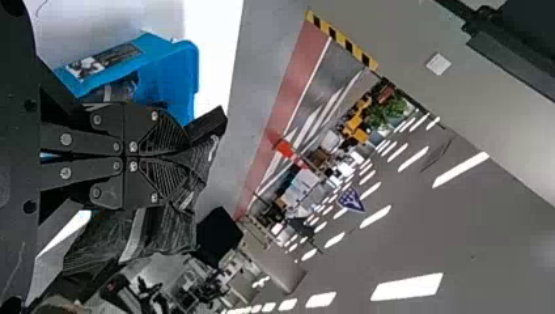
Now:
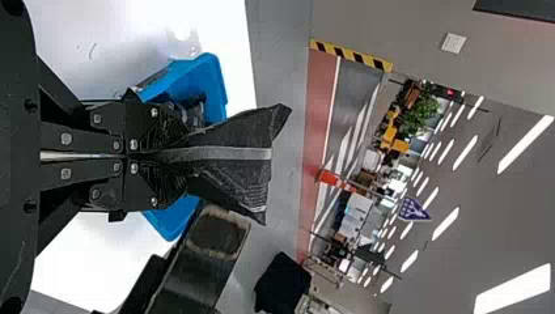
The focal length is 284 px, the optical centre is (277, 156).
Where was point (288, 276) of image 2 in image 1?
[222, 230]
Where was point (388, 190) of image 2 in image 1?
[336, 171]
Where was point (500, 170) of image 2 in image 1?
[435, 185]
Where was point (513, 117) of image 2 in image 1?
[461, 142]
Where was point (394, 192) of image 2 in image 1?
[341, 175]
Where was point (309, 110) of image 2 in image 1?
[287, 79]
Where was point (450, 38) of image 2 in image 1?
[438, 59]
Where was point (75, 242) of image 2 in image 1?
out of view
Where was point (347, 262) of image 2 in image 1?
[280, 226]
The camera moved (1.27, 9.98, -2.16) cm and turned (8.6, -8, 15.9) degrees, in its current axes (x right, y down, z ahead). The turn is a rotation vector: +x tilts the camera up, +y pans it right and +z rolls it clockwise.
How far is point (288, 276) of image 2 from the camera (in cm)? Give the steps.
Match in image 1: (222, 230)
Lens distortion: small
Without the rotation = (222, 230) rotated by (-8.6, 8, -15.9) degrees = (289, 284)
Parallax in y = 284 - 276 = 8 px, too small to triangulate
Estimated depth: about 465.5 cm
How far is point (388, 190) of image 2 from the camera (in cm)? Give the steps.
Match in image 1: (336, 171)
Lens distortion: small
Without the rotation = (336, 171) rotated by (-8.6, 8, -15.9) degrees = (388, 192)
Parallax in y = 192 - 190 = 2 px, too small to triangulate
Estimated depth: about 977.2 cm
